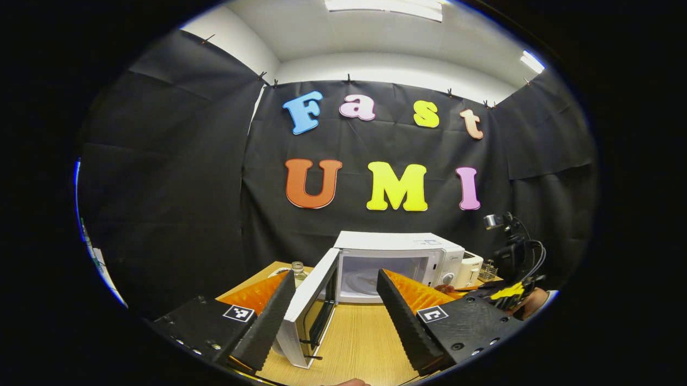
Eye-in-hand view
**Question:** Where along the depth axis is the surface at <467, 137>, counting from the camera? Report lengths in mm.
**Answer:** 911 mm

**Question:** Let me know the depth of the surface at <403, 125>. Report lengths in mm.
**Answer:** 960 mm

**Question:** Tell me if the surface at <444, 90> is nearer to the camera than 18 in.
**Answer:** No

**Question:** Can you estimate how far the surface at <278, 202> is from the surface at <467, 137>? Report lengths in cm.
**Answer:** 130.3 cm

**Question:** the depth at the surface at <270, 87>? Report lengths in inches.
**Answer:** 39.9 in

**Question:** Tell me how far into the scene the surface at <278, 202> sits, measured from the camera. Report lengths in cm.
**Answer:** 91.2 cm

